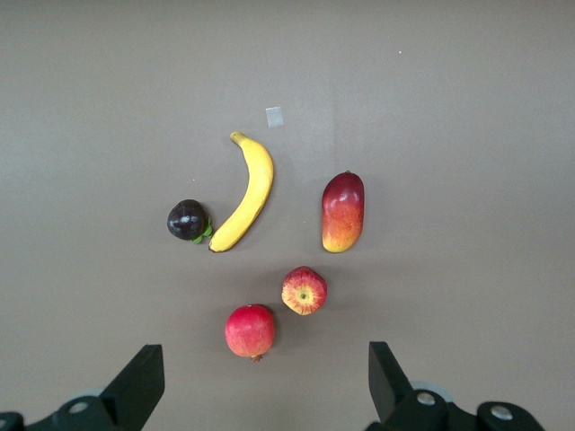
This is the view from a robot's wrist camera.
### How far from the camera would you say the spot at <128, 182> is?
0.565m

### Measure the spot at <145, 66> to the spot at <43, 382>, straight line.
0.569m

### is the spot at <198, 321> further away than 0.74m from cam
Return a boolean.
False

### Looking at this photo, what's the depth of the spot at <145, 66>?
0.546m

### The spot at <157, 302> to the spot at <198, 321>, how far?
0.076m

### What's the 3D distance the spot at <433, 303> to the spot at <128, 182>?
0.535m

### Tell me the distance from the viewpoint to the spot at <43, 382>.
0.605m

